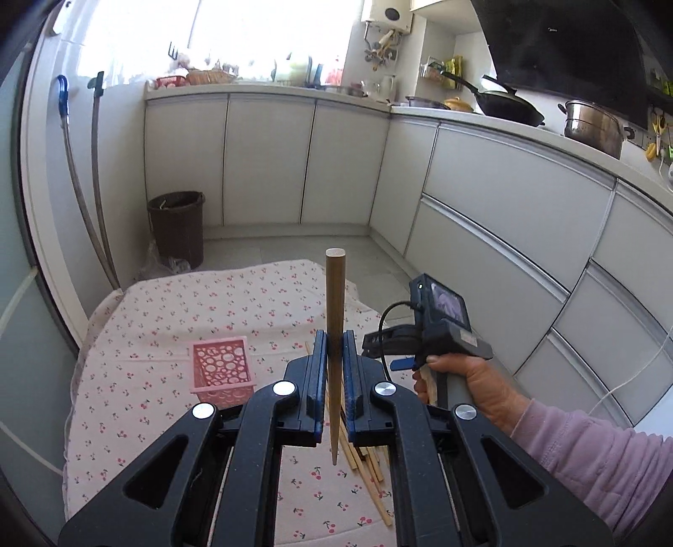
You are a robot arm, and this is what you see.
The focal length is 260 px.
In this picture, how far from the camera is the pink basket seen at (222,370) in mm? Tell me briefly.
The depth of the pink basket seen at (222,370) is 321 mm.
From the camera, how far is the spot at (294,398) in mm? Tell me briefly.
The spot at (294,398) has a depth from the camera of 77 mm.
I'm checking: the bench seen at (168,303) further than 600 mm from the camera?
nope
